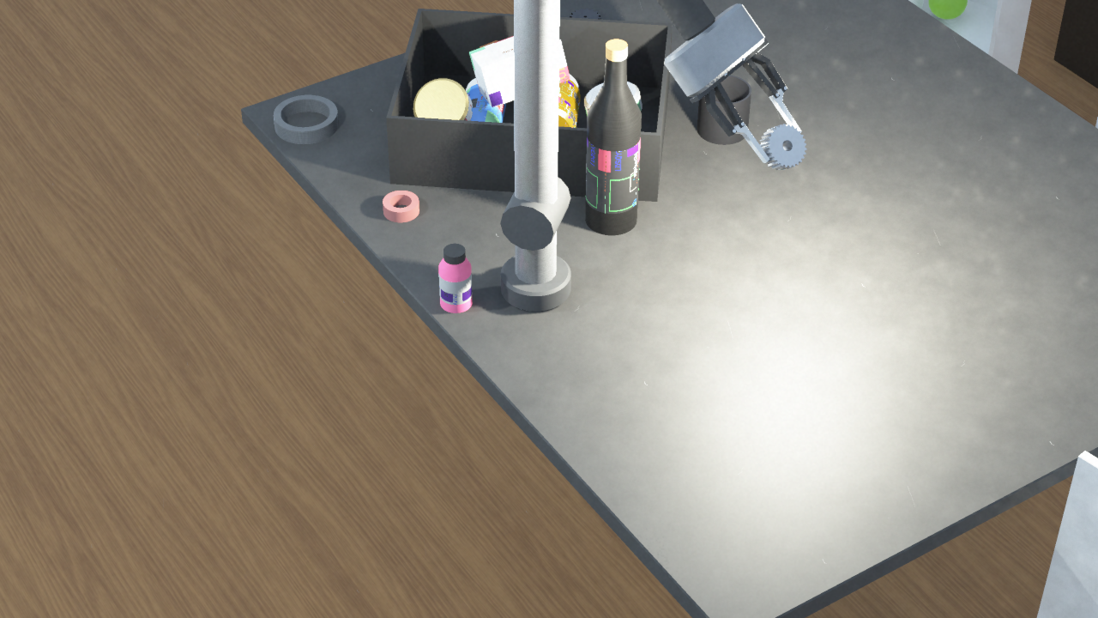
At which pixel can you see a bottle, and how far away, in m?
(613, 149), 2.707 m

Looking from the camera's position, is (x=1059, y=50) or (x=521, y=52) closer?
(x=521, y=52)

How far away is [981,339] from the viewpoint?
263.8cm

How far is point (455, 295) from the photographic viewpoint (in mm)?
2654

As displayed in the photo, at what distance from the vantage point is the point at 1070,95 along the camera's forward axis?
15.595 ft

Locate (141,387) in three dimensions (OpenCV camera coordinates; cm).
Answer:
(-82.9, 16.0, 394.5)

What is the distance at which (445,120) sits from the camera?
2816 mm

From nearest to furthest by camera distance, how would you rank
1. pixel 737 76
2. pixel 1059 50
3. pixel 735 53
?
pixel 735 53, pixel 737 76, pixel 1059 50

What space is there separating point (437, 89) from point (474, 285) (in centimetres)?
34.0

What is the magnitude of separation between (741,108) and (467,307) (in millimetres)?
571

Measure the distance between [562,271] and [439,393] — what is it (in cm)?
128.9

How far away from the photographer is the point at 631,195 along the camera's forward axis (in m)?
2.773

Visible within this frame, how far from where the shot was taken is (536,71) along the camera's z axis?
2.440 metres

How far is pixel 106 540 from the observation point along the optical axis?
11.902ft

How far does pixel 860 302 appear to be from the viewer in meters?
2.696

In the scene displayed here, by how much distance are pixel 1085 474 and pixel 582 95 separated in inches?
43.28

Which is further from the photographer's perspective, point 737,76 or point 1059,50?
point 1059,50

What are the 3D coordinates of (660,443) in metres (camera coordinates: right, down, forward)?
(0.143, 0.172, 2.483)
